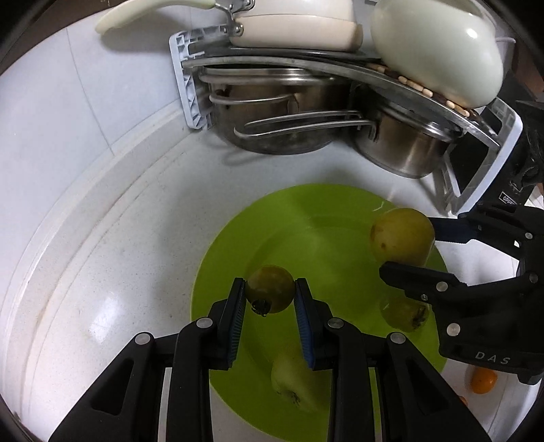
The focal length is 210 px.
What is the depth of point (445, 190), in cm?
22.0
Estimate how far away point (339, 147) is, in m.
0.27
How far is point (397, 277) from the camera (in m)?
0.11
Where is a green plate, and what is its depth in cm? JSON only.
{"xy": [312, 231], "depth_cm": 18.4}
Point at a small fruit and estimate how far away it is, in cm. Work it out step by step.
Pixel: (271, 287)
Edge pixels: (248, 300), (293, 278)
Span in pixels = √((293 - 248)² + (300 - 278)²) = 50 px
Real span ≈ 2.6 cm
Distance = focal length · real span / span in pixels = 210 · 2.6 / 50 = 10.9 cm
